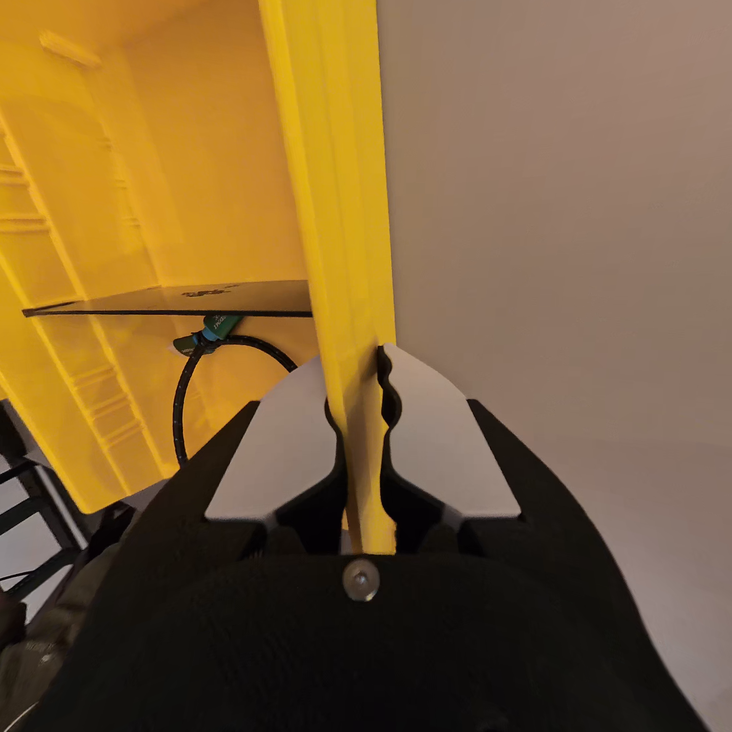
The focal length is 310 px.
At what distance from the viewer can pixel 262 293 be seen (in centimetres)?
15.9

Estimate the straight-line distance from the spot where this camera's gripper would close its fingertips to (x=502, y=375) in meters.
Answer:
0.082

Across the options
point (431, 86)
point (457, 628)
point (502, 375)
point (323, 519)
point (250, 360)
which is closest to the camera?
point (457, 628)

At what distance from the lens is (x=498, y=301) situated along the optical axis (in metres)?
0.156

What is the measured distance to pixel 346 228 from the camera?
3.85 inches

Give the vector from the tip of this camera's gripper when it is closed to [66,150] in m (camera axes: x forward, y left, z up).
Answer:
(0.032, 0.172, 0.118)

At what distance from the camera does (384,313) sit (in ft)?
0.458

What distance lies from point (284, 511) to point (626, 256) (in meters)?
0.163

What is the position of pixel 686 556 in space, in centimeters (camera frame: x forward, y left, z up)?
(17.4, -18.1, -10.8)

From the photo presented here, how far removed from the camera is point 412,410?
9.1cm

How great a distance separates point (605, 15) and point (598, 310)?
0.105 meters

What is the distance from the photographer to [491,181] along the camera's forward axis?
137 mm

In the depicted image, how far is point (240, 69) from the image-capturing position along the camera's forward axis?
0.494 ft

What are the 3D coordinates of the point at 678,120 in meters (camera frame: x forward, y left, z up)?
(0.110, -0.112, 0.088)

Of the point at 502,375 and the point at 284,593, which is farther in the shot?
the point at 502,375

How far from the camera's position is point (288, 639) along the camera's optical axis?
1.72 inches

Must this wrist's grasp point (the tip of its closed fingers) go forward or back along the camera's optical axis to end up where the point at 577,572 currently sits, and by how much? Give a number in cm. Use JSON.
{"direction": "back", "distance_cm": 9.0}

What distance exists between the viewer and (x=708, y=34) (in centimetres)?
10.0

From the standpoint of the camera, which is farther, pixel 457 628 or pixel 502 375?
pixel 502 375

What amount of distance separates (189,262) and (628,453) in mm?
286

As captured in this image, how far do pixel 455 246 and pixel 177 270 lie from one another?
0.186 meters

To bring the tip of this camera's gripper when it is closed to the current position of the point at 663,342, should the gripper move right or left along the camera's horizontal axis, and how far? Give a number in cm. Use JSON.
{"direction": "right", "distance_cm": 13.5}

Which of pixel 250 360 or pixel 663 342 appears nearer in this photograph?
pixel 663 342

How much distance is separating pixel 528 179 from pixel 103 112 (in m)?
0.244

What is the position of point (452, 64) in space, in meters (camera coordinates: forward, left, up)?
(0.125, -0.035, 0.123)

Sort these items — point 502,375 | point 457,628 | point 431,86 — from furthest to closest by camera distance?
point 502,375 > point 431,86 > point 457,628

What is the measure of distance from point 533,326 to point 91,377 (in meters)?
0.275
